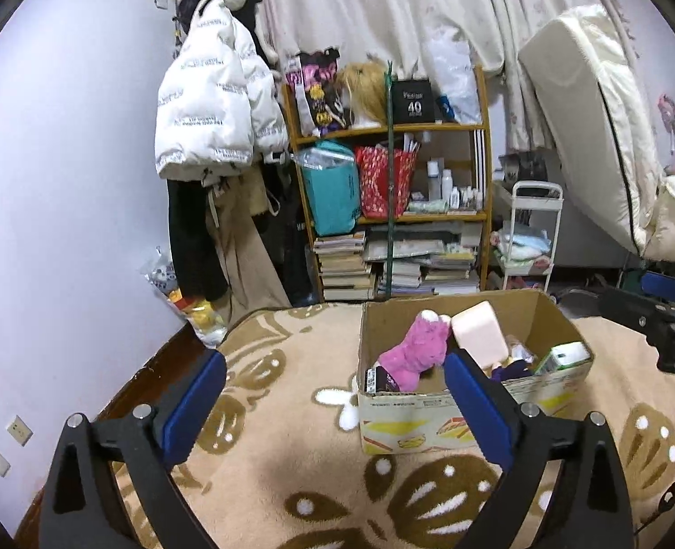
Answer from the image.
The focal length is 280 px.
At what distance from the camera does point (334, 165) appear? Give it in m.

The depth is 0.859 m.

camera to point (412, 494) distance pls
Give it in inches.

Approximately 7.9 in.

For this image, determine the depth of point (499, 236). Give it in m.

It's about 0.847 m away.

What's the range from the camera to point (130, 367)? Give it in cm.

84.4 cm from the camera.

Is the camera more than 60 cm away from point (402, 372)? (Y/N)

N

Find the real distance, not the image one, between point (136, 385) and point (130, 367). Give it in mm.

My estimate is 82 mm.

